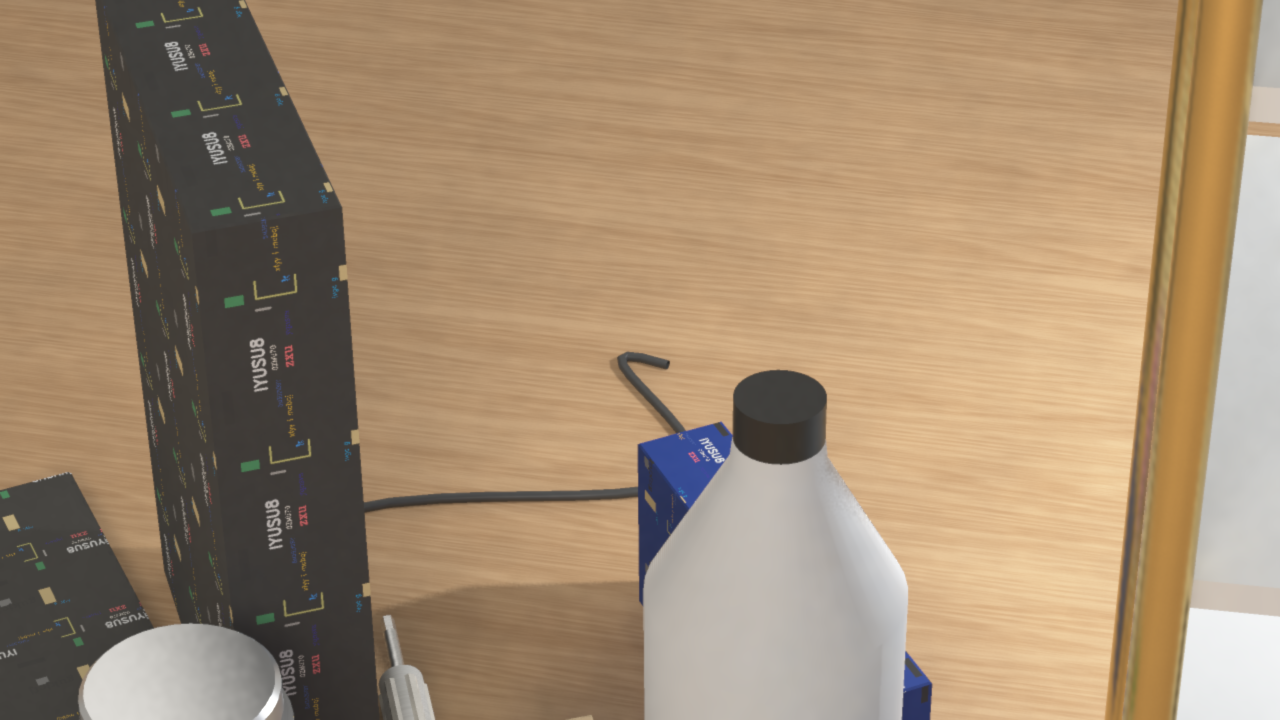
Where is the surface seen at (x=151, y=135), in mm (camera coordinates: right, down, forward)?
(-180, -83, 1142)

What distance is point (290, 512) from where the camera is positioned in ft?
3.806

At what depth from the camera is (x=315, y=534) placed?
116.9cm

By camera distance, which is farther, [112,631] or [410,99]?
[410,99]

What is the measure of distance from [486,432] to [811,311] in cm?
19.3

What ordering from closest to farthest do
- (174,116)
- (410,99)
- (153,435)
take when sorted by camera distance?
(174,116) < (153,435) < (410,99)

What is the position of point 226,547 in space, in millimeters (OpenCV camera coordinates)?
(-155, 70, 1160)

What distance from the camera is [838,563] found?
0.994 meters

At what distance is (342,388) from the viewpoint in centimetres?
113.7

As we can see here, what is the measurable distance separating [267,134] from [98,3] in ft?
0.463

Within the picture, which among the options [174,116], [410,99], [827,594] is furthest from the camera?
[410,99]

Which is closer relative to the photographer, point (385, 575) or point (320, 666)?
point (320, 666)

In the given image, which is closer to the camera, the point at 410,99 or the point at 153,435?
the point at 153,435

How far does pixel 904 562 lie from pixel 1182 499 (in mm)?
565

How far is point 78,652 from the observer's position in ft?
4.429

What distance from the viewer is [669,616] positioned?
1.009 meters

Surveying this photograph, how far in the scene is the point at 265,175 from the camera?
1.111 metres

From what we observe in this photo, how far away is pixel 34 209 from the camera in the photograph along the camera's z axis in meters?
1.671

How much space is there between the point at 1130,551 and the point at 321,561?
30.8 cm

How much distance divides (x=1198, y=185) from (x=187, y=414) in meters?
0.518

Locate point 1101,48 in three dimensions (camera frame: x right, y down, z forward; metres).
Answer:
(0.270, -0.182, 1.809)

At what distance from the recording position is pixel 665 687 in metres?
1.022

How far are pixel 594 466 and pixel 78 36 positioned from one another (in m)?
0.530
